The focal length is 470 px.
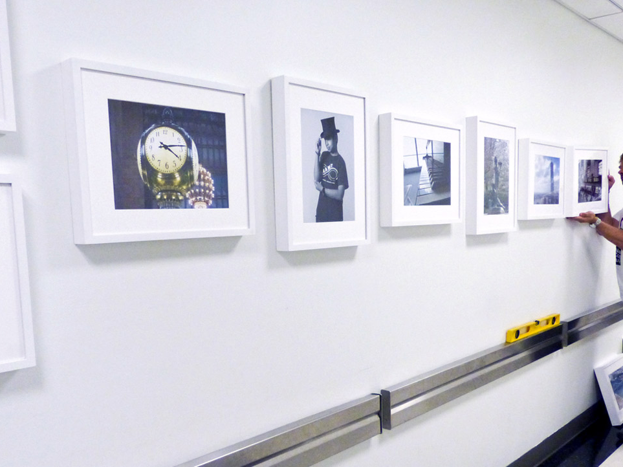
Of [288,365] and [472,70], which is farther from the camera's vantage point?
[472,70]

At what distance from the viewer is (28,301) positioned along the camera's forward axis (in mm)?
898

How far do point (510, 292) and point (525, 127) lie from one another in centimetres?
84

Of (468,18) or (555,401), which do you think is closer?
(468,18)

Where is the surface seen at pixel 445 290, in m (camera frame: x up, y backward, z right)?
(-0.24, -1.96, 0.55)

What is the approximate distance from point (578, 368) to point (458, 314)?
145 cm

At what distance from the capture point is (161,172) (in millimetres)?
1089

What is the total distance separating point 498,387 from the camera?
2.26 m

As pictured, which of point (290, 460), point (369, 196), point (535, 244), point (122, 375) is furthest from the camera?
point (535, 244)

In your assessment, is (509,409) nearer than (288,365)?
No

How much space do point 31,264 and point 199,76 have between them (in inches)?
23.6

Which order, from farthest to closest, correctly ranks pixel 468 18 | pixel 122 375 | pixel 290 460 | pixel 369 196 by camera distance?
1. pixel 468 18
2. pixel 369 196
3. pixel 290 460
4. pixel 122 375

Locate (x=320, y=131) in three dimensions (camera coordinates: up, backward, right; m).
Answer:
(0.31, -1.43, 0.03)

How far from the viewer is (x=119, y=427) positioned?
41.5 inches

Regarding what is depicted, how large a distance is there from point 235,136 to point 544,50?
80.4 inches

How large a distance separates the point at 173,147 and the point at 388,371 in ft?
3.66

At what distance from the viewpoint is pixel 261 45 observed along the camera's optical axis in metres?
1.31

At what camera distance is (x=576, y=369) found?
293cm

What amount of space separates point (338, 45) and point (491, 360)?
149 cm

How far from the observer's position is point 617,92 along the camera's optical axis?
3.26 m

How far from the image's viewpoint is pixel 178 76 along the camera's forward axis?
109 centimetres

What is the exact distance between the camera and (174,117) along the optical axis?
1.11 m

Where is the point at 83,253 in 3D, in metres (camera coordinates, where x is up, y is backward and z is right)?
(-0.04, -1.00, -0.50)
